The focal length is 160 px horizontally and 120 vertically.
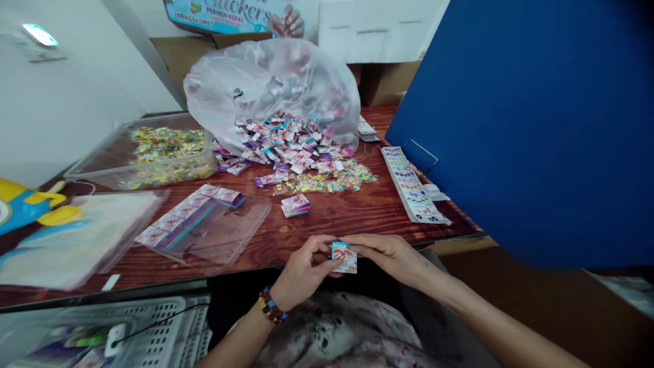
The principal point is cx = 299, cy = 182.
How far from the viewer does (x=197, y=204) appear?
1.295 ft

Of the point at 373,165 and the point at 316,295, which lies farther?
the point at 373,165

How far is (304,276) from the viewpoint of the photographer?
23.4 centimetres

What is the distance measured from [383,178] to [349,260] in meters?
0.35

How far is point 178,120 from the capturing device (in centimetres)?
70.8

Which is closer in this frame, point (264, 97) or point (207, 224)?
point (207, 224)

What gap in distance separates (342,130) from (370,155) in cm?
16.1

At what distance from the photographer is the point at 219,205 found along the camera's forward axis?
456mm

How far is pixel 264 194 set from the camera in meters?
0.47

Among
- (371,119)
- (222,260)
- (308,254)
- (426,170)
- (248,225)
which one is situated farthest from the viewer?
(371,119)

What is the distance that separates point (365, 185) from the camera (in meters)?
0.48

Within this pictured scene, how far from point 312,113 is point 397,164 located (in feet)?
1.17

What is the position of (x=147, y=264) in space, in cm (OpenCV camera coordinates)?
(-33.4, 23.9, 35.3)

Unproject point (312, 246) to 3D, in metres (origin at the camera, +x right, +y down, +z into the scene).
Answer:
(0.020, 0.135, 0.258)

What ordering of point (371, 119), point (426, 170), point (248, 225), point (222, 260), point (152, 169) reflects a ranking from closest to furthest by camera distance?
point (222, 260) < point (248, 225) < point (426, 170) < point (152, 169) < point (371, 119)

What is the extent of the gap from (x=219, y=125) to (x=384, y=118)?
30.51 inches

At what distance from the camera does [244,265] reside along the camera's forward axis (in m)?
0.33

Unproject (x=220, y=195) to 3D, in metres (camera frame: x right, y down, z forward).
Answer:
(-0.204, 0.042, 0.414)

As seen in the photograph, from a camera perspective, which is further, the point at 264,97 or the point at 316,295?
the point at 264,97

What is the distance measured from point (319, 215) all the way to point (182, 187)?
453 millimetres

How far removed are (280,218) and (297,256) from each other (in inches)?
6.48

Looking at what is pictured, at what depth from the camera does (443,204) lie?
422mm

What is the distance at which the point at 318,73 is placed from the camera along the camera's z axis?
52.1 centimetres
